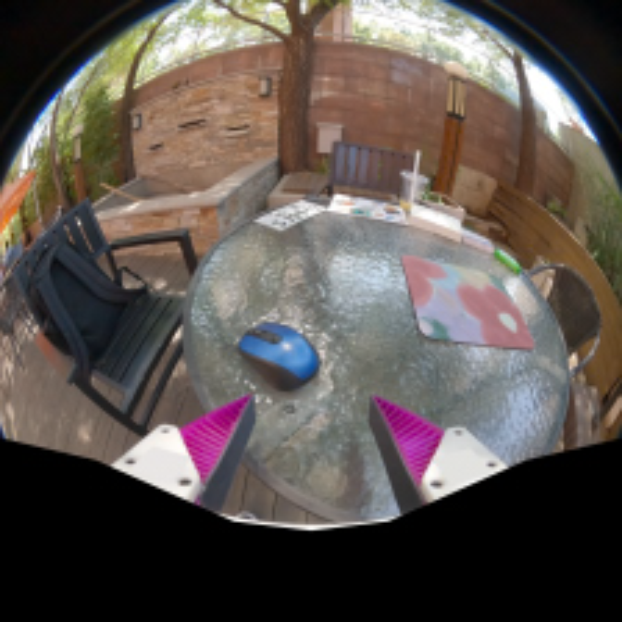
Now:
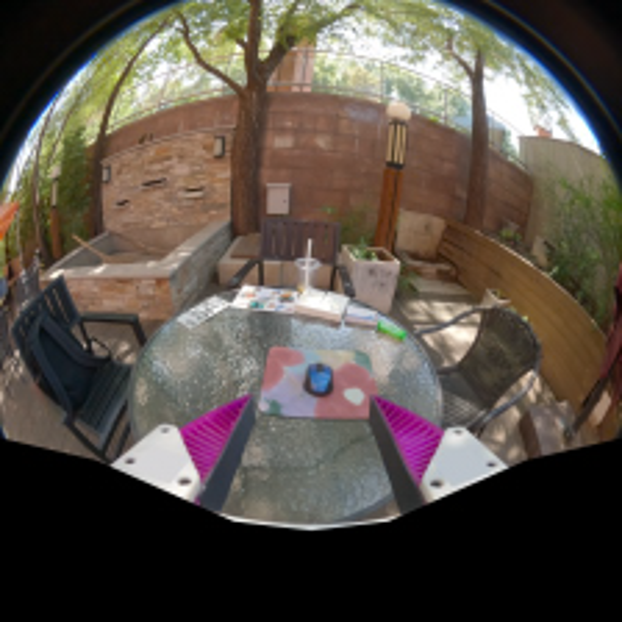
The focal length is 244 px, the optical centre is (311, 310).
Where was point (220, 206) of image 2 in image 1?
[267, 144]
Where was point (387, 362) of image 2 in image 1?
[516, 292]
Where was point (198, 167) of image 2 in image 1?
[242, 106]
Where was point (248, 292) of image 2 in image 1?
[344, 201]
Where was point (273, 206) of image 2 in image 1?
[324, 146]
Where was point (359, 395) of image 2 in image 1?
[512, 322]
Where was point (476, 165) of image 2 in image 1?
[526, 135]
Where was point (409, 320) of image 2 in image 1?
hidden
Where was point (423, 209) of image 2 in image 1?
[476, 166]
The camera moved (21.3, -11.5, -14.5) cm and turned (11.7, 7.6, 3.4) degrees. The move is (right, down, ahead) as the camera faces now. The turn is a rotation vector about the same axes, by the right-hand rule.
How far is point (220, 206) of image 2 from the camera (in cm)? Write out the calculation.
In image 1: (267, 144)
Lens distortion: too large to triangulate
Estimated depth ≈ 302.7 cm
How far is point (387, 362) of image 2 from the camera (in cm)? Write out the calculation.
In image 1: (516, 292)
Lens distortion: too large to triangulate
Estimated depth ≈ 60.1 cm
